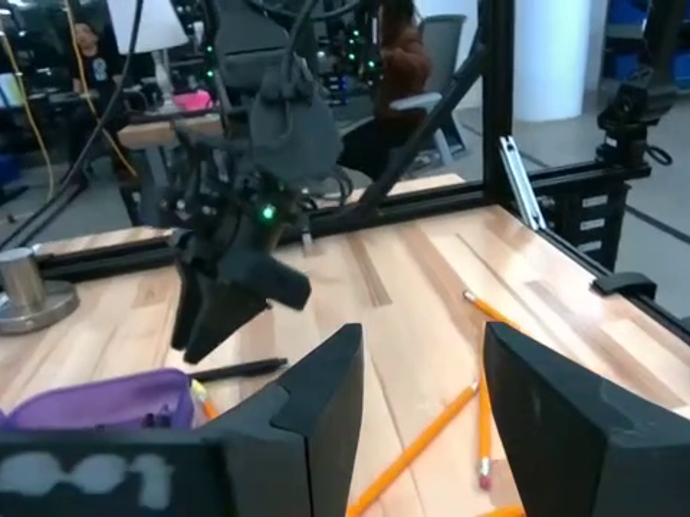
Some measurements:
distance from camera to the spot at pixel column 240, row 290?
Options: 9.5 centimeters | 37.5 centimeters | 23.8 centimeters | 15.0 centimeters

37.5 centimeters

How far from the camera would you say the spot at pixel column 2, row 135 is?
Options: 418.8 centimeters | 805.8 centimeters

418.8 centimeters

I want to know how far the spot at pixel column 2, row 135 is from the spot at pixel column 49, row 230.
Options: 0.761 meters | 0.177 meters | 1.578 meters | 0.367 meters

1.578 meters

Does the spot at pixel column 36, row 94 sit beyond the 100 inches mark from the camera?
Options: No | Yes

Yes

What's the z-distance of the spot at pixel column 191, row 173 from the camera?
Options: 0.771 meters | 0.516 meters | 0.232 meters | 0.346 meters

0.346 meters

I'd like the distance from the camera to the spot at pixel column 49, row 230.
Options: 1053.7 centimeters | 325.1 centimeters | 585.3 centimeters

325.1 centimeters

